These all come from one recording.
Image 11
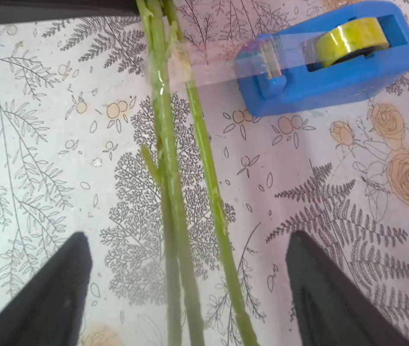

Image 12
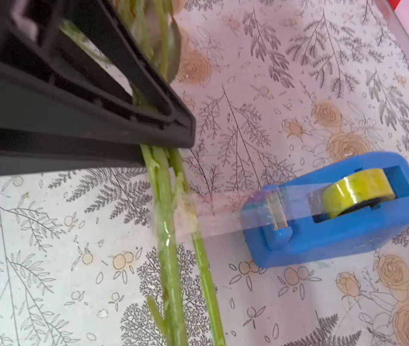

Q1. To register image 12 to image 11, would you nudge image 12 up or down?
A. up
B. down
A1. A

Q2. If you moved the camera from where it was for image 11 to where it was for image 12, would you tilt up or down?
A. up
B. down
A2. A

